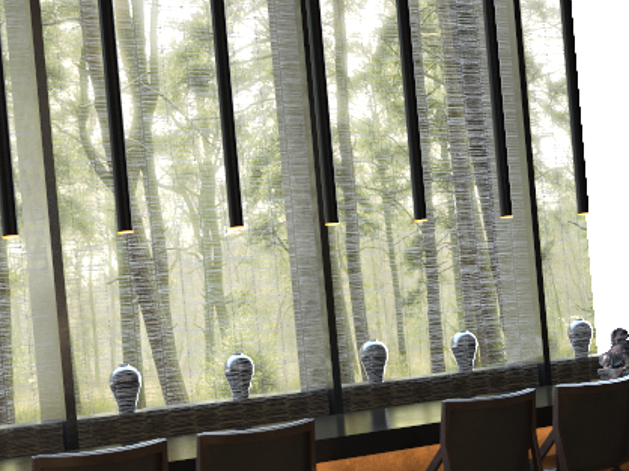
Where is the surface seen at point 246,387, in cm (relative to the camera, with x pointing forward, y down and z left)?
(688, 79, 35)

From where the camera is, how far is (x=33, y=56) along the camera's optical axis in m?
6.40

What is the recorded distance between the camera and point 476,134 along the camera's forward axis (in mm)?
7843

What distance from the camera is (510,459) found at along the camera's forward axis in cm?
520

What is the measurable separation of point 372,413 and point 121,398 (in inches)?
48.5

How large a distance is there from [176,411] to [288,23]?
2.20 meters

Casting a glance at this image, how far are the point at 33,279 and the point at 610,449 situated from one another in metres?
2.90

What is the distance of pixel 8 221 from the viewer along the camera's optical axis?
5.02 metres

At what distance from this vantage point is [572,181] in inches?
323

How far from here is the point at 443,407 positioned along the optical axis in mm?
5016

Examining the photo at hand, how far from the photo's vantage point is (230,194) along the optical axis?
5538mm

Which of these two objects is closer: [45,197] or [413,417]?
[413,417]

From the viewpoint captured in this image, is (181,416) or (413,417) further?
(181,416)

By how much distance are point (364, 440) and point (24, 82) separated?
2524 millimetres

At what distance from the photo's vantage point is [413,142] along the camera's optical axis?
19.9 ft

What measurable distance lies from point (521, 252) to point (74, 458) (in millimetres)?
4375

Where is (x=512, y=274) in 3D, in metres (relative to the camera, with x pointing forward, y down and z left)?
(7.89, 0.23, -1.18)

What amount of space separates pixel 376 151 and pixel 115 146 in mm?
18167

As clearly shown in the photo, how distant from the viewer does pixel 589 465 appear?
5433mm

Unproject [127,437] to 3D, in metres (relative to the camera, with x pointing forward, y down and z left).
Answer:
(6.51, 0.99, 0.91)
